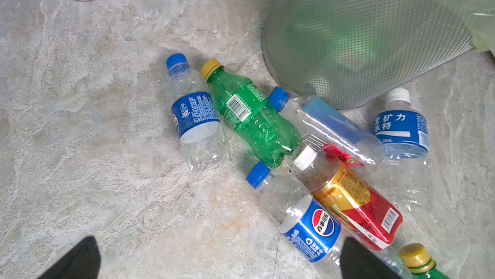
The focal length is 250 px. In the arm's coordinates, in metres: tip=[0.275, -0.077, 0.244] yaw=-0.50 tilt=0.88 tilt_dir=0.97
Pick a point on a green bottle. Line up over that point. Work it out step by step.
Green bottle: pixel (273, 138)
Spot straight below the gripper: (193, 229)
Error right in the image ≈ 0.095 m
Error up in the image ≈ 0.096 m
Image right, in the arm's axes = (cos(yaw), sin(yaw)) = (cos(-0.50), sin(-0.50)) = (0.878, -0.479)
Image up, in the arm's axes = (-sin(yaw), cos(yaw)) = (0.479, 0.878)
Move = error right × image right + error up × image up = 0.095 × (0.878, -0.479) + 0.096 × (0.479, 0.878) = (0.129, 0.039) m
Target = tip + move = (0.275, -0.077) + (0.129, 0.039) = (0.404, -0.038) m
Length of the move = √(0.129² + 0.039²) = 0.135 m
Lined up already (within 0.02 m)? 0.135 ≥ 0.02, so no
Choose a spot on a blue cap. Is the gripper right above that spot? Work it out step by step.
Blue cap: pixel (280, 96)
Spot straight below the gripper: (193, 229)
Error right in the image ≈ 0.115 m
Error up in the image ≈ 0.156 m
Image right, in the arm's axes = (cos(yaw), sin(yaw)) = (cos(-0.50), sin(-0.50)) = (0.878, -0.479)
Image up, in the arm's axes = (-sin(yaw), cos(yaw)) = (0.479, 0.878)
Move = error right × image right + error up × image up = 0.115 × (0.878, -0.479) + 0.156 × (0.479, 0.878) = (0.176, 0.082) m
Target = tip + move = (0.275, -0.077) + (0.176, 0.082) = (0.451, 0.005) m
Length of the move = √(0.176² + 0.082²) = 0.194 m
Lined up (within 0.02 m)? 0.194 ≥ 0.02, so no
